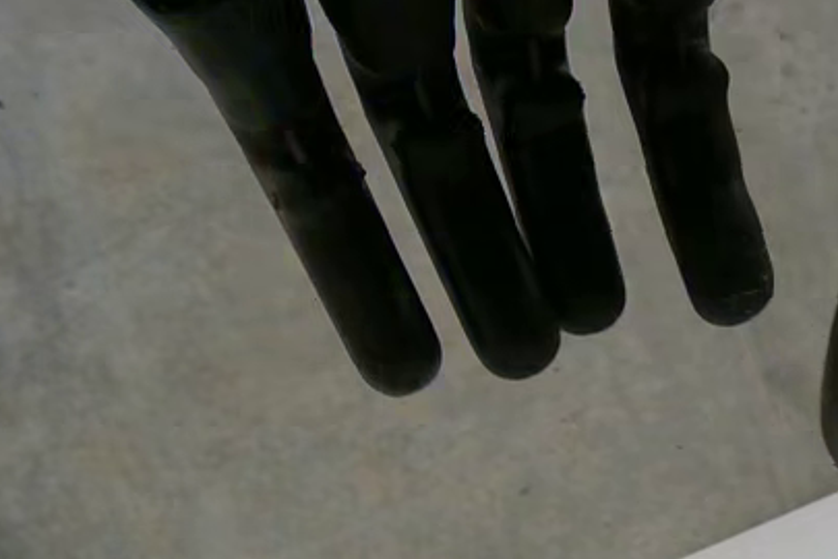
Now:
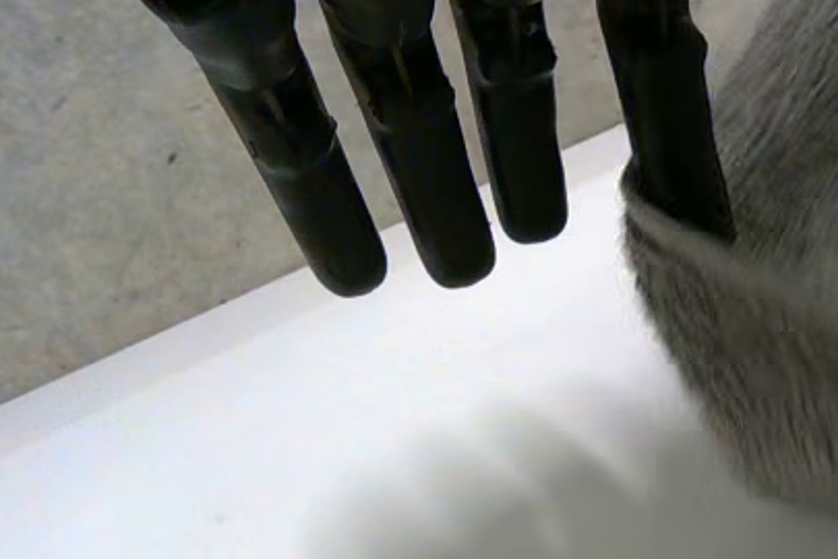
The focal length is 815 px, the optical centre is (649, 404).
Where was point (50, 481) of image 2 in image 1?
out of view
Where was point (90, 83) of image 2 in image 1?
[475, 433]
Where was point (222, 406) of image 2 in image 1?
out of view
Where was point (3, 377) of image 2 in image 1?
out of view
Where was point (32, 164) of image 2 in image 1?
[421, 496]
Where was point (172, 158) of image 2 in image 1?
[524, 492]
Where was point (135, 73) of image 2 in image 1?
[509, 425]
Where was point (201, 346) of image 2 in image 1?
out of view
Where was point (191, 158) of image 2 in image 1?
[538, 492]
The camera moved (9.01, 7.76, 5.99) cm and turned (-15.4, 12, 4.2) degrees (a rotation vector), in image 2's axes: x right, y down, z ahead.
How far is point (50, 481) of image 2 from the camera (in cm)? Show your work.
In image 1: out of view, so can't triangulate
Depth by eye ≈ 38.8 cm
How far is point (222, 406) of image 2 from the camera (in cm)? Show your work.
In image 1: out of view, so can't triangulate
Depth by eye ≈ 41.8 cm
